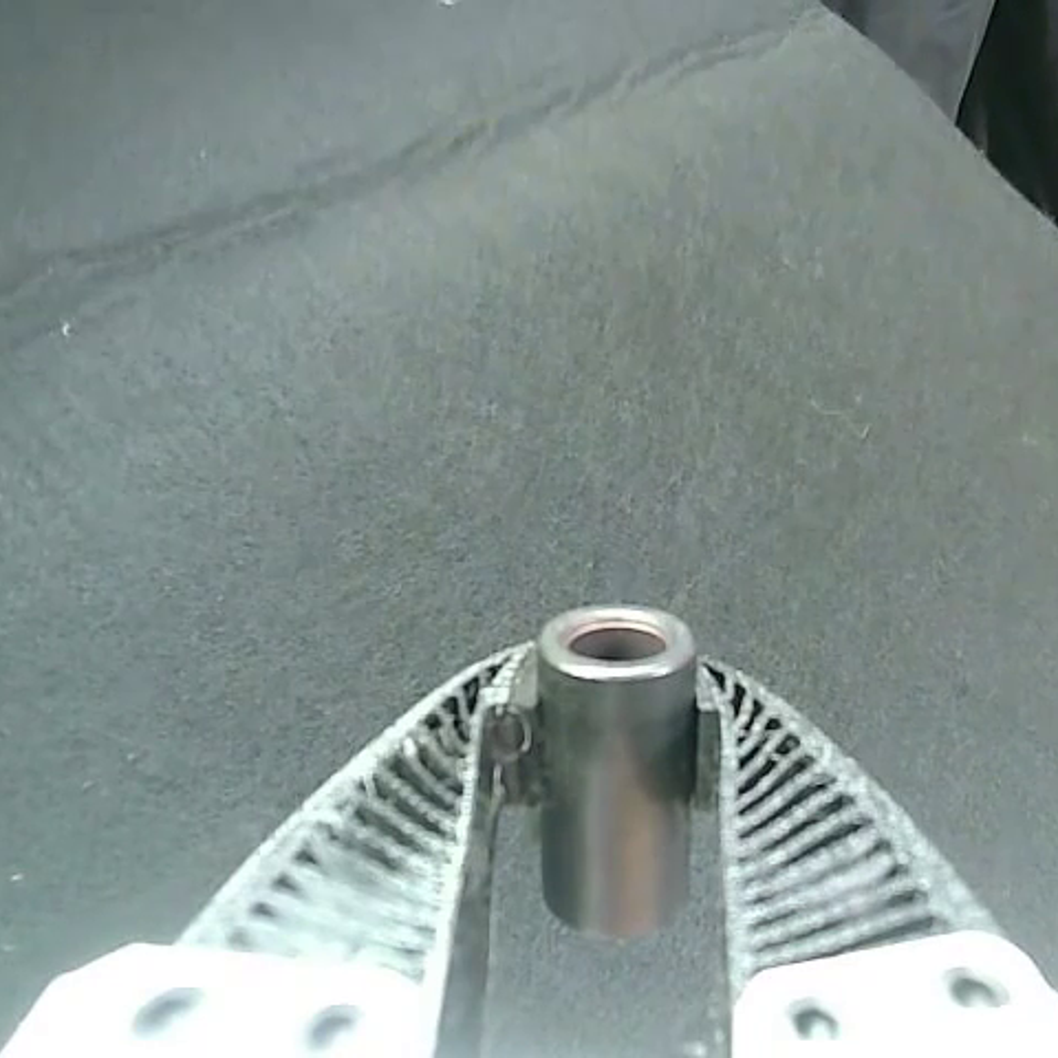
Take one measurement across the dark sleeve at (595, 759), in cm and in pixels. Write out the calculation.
True size ≈ 4.0 cm
Edges: (590, 932), (601, 606)
Size in the image = √((601 - 590)² + (932 - 606)²) = 326 px
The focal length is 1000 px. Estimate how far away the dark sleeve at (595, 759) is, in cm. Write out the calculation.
Distance = focal length × true size / size in the image = 1000 × 4.0 / 326 = 12.3 cm
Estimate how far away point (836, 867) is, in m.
0.092
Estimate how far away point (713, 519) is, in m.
0.274
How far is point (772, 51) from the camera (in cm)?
40.6
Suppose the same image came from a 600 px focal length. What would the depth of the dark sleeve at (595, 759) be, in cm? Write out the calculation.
Distance = focal length × true size / size in the image = 600 × 4.0 / 326 = 7.4 cm
